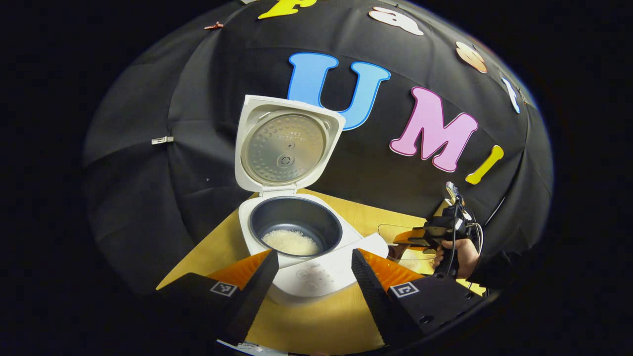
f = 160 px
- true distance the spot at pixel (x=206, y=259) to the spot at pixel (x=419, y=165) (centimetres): 78
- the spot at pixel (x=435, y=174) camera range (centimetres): 54
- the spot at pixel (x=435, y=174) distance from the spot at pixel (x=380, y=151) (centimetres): 29
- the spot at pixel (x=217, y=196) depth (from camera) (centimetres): 69
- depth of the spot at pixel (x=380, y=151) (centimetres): 53
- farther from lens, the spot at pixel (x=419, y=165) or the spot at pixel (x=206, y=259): spot at pixel (x=419, y=165)
